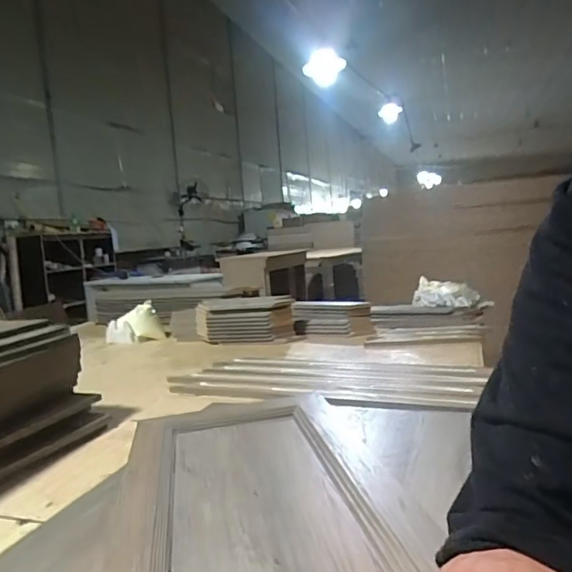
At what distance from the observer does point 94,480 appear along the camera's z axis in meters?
0.527

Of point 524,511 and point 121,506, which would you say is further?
point 121,506

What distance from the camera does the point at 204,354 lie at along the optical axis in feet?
3.425

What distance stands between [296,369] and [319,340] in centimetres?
25.2

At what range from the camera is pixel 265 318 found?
109.3cm

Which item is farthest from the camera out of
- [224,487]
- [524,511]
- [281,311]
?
[281,311]

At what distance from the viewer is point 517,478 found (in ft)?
0.944

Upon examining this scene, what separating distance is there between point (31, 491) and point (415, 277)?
1903 mm

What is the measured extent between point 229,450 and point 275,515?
0.468 ft

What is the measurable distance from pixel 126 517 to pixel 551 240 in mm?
375

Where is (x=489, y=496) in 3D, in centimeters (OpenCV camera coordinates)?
(11.9, 12.3, 29.7)

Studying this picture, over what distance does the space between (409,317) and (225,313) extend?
1.454 ft

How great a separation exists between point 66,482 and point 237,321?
595mm

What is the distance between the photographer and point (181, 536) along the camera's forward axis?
0.374 m

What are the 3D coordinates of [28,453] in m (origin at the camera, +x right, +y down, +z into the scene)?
(-0.285, 0.185, 0.562)

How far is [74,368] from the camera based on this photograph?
660mm

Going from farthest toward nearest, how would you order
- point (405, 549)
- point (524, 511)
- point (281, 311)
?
1. point (281, 311)
2. point (405, 549)
3. point (524, 511)

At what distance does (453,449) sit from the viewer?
0.516 metres

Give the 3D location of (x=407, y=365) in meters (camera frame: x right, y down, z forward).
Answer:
(0.199, 0.131, 0.835)

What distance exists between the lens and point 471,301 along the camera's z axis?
1.258 meters

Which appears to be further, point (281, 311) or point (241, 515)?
point (281, 311)

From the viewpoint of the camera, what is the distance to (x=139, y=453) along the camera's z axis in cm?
51.8

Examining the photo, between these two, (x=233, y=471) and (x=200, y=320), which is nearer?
(x=233, y=471)
